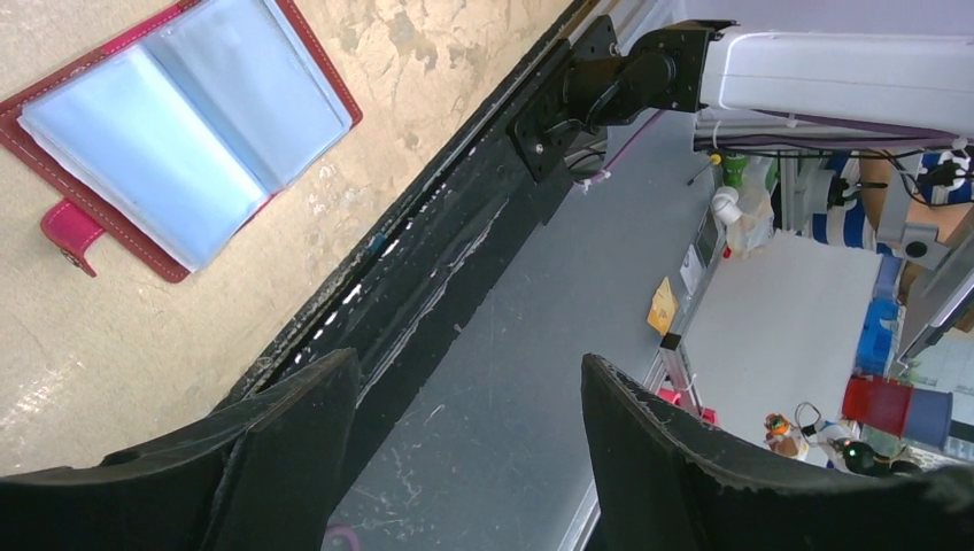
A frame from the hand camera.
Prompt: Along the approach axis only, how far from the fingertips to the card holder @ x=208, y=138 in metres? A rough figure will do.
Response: approximately 0.15 m

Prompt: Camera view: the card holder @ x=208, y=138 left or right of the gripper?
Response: left

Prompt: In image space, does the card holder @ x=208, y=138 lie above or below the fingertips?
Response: above

